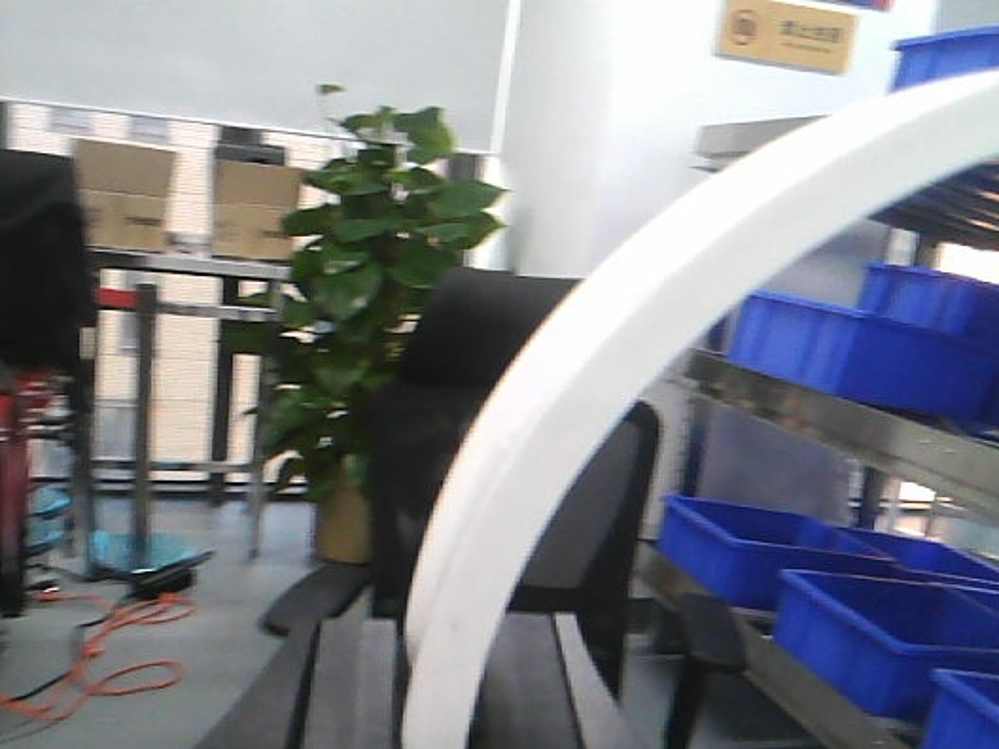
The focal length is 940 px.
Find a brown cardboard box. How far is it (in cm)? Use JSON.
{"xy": [122, 178], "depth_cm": 263.6}
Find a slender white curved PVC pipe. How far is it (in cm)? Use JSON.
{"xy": [861, 159], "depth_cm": 8.1}
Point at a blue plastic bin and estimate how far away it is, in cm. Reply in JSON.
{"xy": [982, 738], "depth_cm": 149.4}
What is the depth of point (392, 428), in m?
1.53
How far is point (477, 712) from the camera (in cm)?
8.9
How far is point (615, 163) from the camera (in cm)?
235.8
